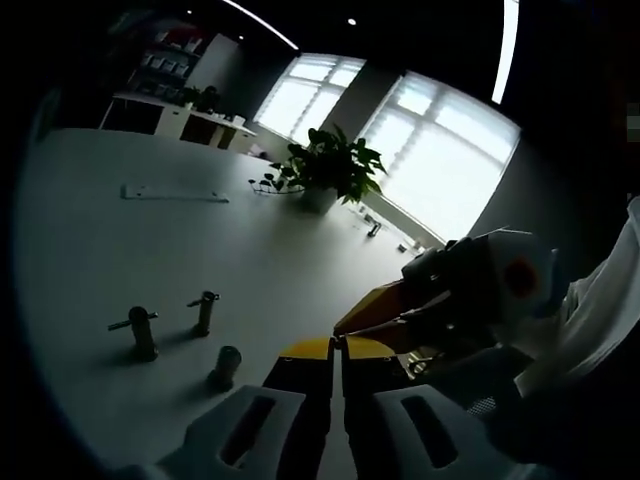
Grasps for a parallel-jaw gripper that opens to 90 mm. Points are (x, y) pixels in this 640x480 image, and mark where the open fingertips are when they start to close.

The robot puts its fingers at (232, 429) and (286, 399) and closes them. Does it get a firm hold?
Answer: No

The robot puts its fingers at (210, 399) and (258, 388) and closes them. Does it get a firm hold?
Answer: No

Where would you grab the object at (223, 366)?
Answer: [[205, 356], [246, 376]]

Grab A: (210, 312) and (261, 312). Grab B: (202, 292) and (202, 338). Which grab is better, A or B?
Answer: B

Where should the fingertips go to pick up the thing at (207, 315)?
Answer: [[174, 315], [230, 315]]

